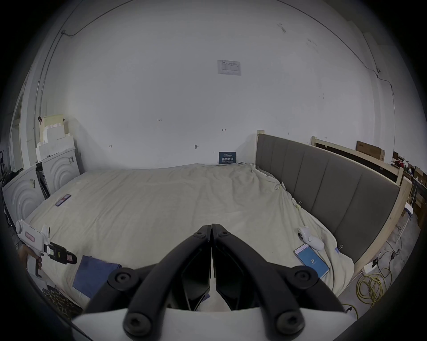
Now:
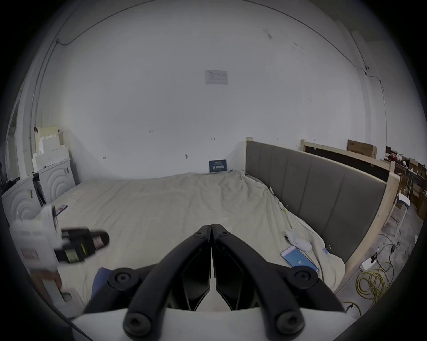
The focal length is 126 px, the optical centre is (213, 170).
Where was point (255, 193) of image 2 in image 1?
[267, 188]
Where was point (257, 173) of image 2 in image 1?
[268, 167]
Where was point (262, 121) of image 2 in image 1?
[274, 115]
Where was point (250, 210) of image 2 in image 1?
[262, 205]
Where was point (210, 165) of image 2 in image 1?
[219, 156]
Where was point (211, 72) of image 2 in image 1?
[223, 62]
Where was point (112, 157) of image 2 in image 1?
[118, 146]
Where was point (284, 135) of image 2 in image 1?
[295, 130]
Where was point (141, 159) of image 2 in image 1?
[149, 148]
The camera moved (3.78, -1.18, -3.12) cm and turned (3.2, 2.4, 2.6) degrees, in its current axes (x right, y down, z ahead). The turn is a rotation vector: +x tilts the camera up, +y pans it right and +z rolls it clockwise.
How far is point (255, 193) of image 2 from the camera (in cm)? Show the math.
Same point in image 1: (267, 188)
Lens distortion: small
Without the rotation = (267, 188) rotated by (-3.2, -2.4, -2.6) degrees = (262, 193)
Parallax in x = 262 - 255 = 7 px, too small to triangulate
Estimated depth ~ 74.9 cm
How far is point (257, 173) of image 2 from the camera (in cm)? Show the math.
Same point in image 1: (268, 167)
Lens distortion: small
Without the rotation = (268, 167) rotated by (-3.2, -2.4, -2.6) degrees = (262, 172)
Parallax in x = 262 - 257 = 5 px, too small to triangulate
Estimated depth ~ 93.7 cm
